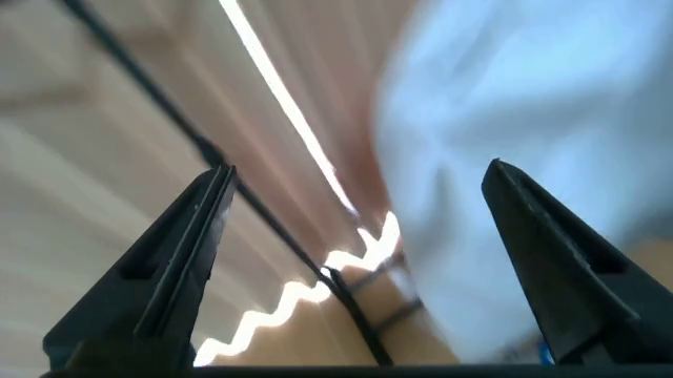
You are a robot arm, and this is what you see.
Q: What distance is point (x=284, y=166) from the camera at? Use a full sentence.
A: Point (x=284, y=166) lies at roughly 34.2 inches from the camera.
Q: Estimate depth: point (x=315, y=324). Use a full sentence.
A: The estimated depth of point (x=315, y=324) from the camera is 46.8 inches.
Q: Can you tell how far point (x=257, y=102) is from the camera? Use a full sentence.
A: Looking through the camera, point (x=257, y=102) is about 27.8 inches away.
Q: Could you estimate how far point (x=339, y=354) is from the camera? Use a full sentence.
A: The distance from the camera to point (x=339, y=354) is 43.6 inches.
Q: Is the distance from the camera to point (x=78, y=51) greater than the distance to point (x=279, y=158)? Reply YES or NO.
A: NO
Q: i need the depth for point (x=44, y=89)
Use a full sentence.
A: The depth of point (x=44, y=89) is 21.0 inches.
